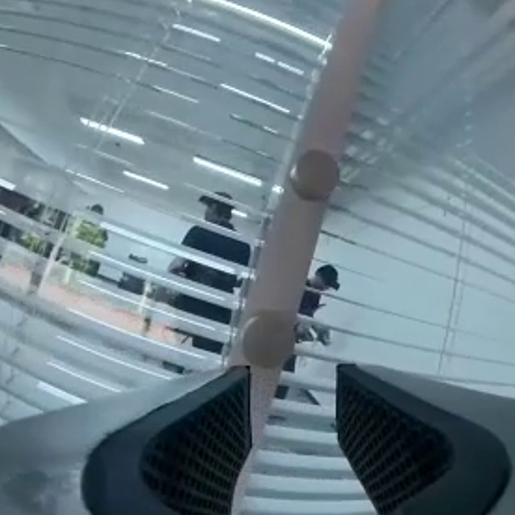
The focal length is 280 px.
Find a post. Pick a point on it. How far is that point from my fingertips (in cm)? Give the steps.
Where the fingertips would meet: at (312, 359), depth ≈ 11.0 cm
Post: at (308, 178), depth ≈ 17.8 cm
Forward = object depth - fingertip depth = 17.8 - 11.0 = 6.8 cm
Right of the fingertips ≈ 0.2 cm
Down from the fingertips ≈ -8.7 cm
Straight-line distance = sqrt(forward^2 + right^2 + down^2) = sqrt(6.8^2 + 0.2^2 + (-8.7)^2) = 11.0 cm
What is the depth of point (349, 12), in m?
0.23
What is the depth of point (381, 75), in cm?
26.0
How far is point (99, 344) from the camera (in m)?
0.16
